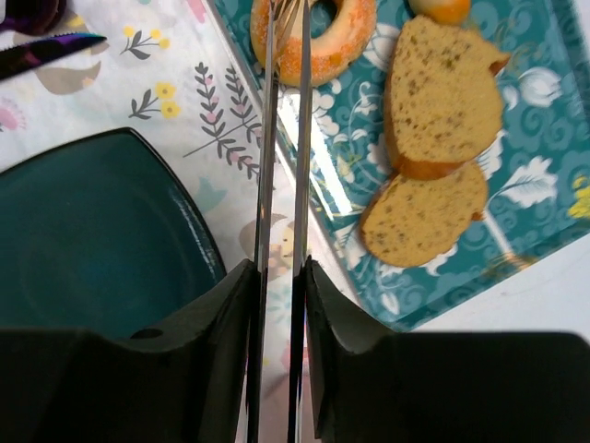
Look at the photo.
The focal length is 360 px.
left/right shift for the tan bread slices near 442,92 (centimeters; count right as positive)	+11.4
